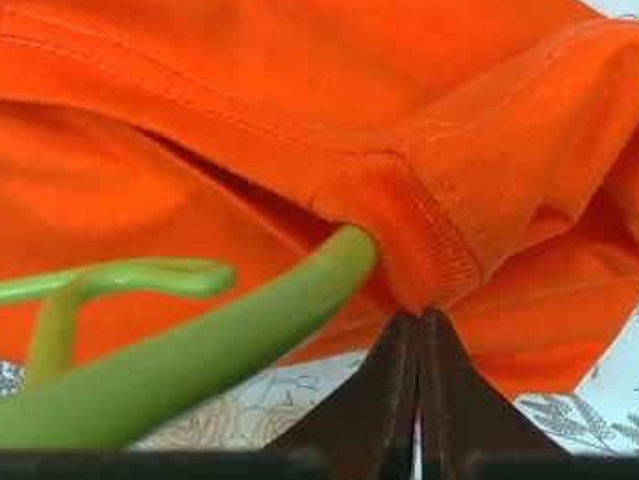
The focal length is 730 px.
Operator: What distance is there between the surface at [541, 338] and the surface at [130, 164]?
Robot: I'd say 130 mm.
Operator: how far away is the surface at [506, 241] from the surface at [293, 315]
Robot: ~69 mm
Operator: is the surface at [130, 164] closer than 300 mm to the camera
Reply YES or NO.
Robot: YES.
Operator: How far away does the surface at [541, 338] sit from the point where this was shot?
Robot: About 211 mm from the camera.
Operator: Is the surface at [293, 315] more distant from the camera than 200 mm? Reply YES or NO.
Robot: NO.
Operator: How far is the surface at [506, 241] from where the picture was taken?
Robot: Roughly 157 mm from the viewpoint.
Operator: Looking at this photo, is the surface at [545, 88] farther from the camera than the surface at [549, 258]? Reply YES or NO.
Robot: NO.
Operator: How much distance separates the camera from the surface at [186, 149]?
Robot: It's roughly 213 mm from the lens.
